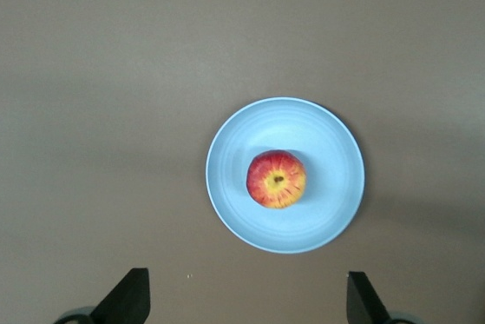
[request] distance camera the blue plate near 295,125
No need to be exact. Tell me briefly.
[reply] 0.42 m.
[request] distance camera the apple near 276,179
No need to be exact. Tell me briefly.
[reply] 0.38 m.
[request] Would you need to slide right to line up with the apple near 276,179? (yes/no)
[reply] yes
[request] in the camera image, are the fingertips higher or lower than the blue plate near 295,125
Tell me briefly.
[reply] The fingertips are lower in the camera image.
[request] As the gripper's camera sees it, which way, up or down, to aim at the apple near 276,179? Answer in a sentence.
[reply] Go up to aim at the apple near 276,179.
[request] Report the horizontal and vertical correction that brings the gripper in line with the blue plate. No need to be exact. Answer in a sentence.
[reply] Slide 0.04 m to the right and 0.09 m up.
